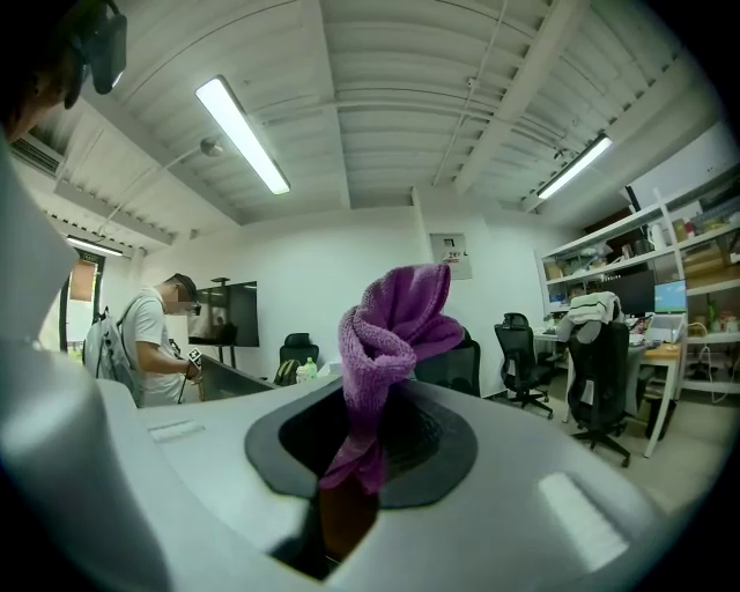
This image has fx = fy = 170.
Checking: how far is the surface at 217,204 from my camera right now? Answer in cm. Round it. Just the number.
156
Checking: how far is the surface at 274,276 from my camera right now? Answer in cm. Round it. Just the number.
194
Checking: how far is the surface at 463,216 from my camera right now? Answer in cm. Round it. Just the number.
186
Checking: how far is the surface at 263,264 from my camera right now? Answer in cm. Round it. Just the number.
196
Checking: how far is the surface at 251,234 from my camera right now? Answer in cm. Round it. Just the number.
202
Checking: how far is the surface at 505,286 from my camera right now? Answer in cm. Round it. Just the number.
180
